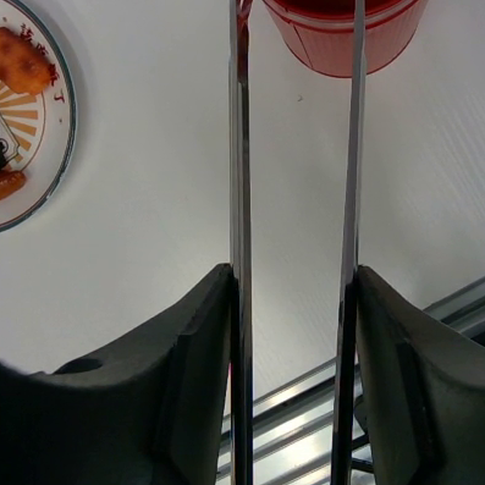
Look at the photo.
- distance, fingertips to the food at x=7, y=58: 0.331m
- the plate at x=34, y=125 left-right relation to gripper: Left
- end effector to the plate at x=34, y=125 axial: 0.222m
